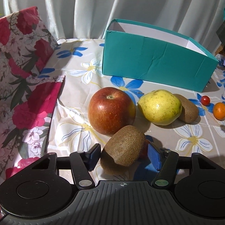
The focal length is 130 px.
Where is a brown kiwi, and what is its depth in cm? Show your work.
Pixel: (125, 145)
Endpoints: (109, 139), (134, 161)
Size in the image = √((134 - 109)² + (161 - 139)²) = 33 px
Physical size ≈ 3.6 cm
Depth = focal length · physical size / size in the image = 130 · 3.6 / 33 = 14.2 cm
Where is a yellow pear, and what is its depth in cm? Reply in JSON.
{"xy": [159, 107], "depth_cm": 18.5}
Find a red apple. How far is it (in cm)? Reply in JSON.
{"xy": [111, 112], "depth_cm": 15.9}
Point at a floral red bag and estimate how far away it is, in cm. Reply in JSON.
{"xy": [19, 78], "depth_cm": 21.4}
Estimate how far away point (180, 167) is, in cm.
8.7
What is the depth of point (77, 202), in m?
0.04
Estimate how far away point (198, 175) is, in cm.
6.1
